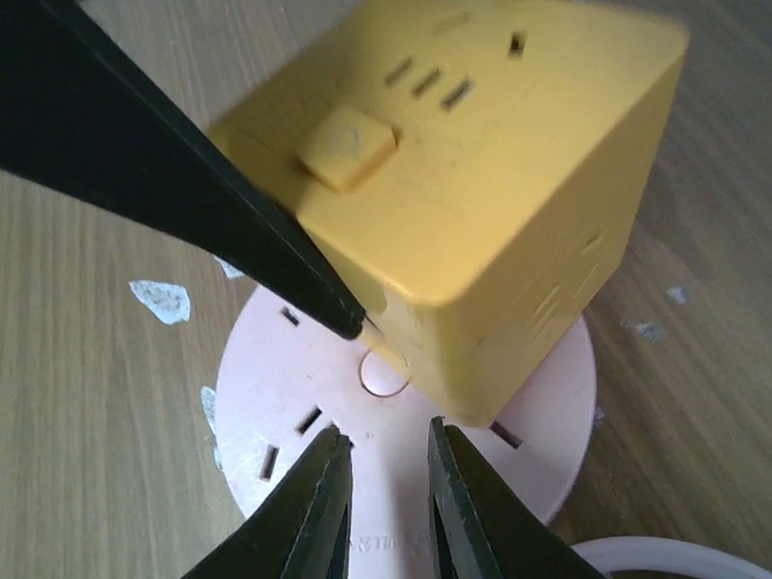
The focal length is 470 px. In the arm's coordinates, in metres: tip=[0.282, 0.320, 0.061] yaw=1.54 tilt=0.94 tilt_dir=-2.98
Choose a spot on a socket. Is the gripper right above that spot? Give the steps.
Socket: at (290, 374)
Where the gripper would land: (408, 462)
Gap right in the image ≈ -0.032 m
Gap up in the image ≈ 0.024 m
Image right, in the arm's axes = (cos(yaw), sin(yaw)) = (cos(1.54), sin(1.54)) = (0.031, 1.000)
Image up, in the arm's axes = (-sin(yaw), cos(yaw)) = (-1.000, 0.031)
Move = gap right · image right + gap up · image up = -0.032 · (0.031, 1.000) + 0.024 · (-1.000, 0.031) = (-0.025, -0.031) m
Goal = tip + move = (0.282, 0.320) + (-0.025, -0.031) = (0.257, 0.289) m
Distance to move = √((-0.025)² + (-0.031)²) = 0.040 m
Lined up (within 0.02 m)? 0.040 ≥ 0.02, so no
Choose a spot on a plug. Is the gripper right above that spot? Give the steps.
Plug: at (483, 181)
Where the gripper would land: (408, 462)
Gap right in the image ≈ 0.024 m
Gap up in the image ≈ 0.029 m
Image right, in the arm's axes = (cos(yaw), sin(yaw)) = (cos(1.54), sin(1.54)) = (0.031, 1.000)
Image up, in the arm's axes = (-sin(yaw), cos(yaw)) = (-1.000, 0.031)
Move = gap right · image right + gap up · image up = 0.024 · (0.031, 1.000) + 0.029 · (-1.000, 0.031) = (-0.028, 0.025) m
Goal = tip + move = (0.282, 0.320) + (-0.028, 0.025) = (0.254, 0.345) m
Distance to move = √((-0.028)² + 0.025²) = 0.038 m
Lined up (within 0.02 m)? 0.038 ≥ 0.02, so no
